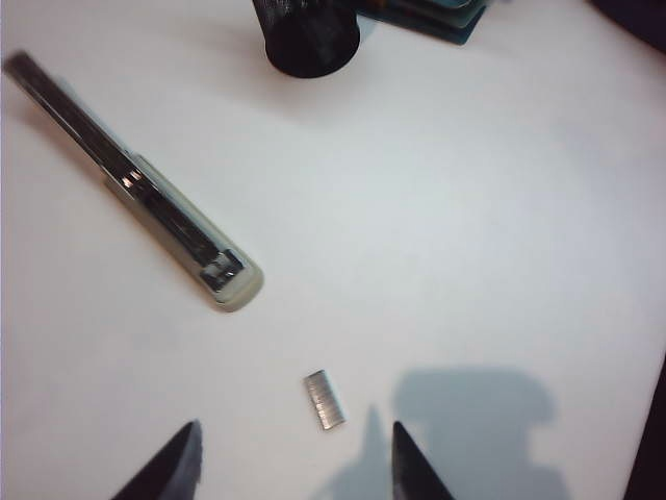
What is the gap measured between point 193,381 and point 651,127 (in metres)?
0.370

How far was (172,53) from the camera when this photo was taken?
424mm

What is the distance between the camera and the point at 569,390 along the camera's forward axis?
0.931ft

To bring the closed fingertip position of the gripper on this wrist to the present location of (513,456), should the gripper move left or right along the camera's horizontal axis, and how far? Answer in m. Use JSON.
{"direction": "right", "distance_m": 0.109}

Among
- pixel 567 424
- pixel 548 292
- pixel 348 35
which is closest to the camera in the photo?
pixel 567 424

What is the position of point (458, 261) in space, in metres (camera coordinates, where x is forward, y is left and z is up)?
(0.321, -0.081, -0.009)

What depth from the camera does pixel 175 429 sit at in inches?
11.62

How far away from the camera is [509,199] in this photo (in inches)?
13.24

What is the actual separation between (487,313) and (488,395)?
0.051m

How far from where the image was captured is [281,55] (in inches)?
15.73

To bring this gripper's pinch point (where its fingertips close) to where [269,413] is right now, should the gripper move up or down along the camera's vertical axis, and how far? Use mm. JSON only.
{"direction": "down", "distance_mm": 65}

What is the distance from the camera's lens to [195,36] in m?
0.430

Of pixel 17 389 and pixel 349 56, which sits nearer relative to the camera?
pixel 17 389

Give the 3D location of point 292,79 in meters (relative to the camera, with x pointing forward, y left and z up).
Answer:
(0.399, 0.039, 0.142)

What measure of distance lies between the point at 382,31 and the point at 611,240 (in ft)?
0.821

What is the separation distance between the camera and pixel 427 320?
0.308 metres

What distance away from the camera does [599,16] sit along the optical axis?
39.5cm

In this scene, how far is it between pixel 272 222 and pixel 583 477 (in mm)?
251

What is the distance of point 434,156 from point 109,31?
0.327m

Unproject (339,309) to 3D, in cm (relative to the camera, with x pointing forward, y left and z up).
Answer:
(31.6, -0.1, -4.1)

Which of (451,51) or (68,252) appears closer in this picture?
(68,252)

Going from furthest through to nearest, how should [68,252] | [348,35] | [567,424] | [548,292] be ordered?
1. [348,35]
2. [68,252]
3. [548,292]
4. [567,424]

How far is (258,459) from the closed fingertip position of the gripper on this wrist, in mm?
212

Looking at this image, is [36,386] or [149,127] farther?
[149,127]

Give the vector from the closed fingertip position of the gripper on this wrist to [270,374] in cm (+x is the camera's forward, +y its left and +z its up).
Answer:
(20.8, 3.5, -4.3)

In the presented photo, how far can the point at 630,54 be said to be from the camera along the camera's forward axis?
1.235 feet

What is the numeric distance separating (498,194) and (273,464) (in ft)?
0.766
